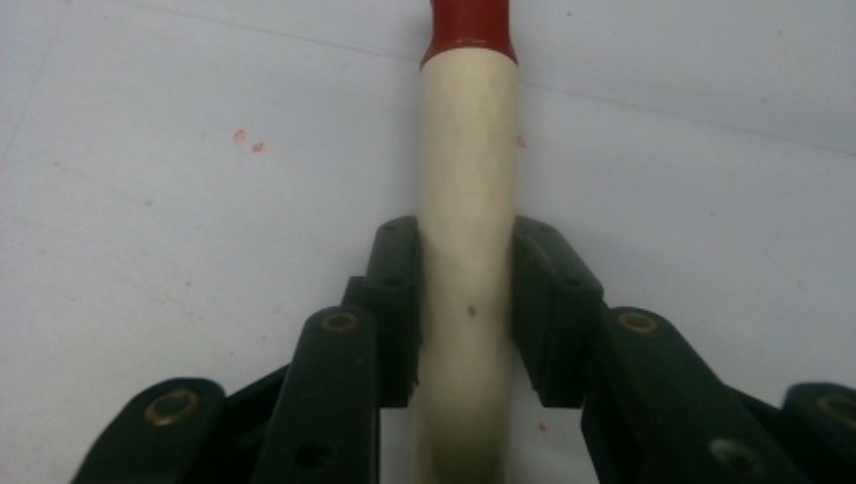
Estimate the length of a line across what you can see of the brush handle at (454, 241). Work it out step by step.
Physical span ≈ 1.8 cm
Edges: (422, 241), (511, 242)
Span in the image = √((511 − 422)² + (242 − 241)²) = 89 px
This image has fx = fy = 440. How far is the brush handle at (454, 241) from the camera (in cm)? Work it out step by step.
Distance from the camera = focal length × physical span / span in the image = 440 × 1.8 / 89 = 8.9 cm
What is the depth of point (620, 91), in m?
0.124
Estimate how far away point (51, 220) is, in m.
0.117
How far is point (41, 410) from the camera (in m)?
0.108
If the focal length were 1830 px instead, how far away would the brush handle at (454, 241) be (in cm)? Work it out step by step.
Distance from the camera = focal length × physical span / span in the image = 1830 × 1.8 / 89 = 37.0 cm
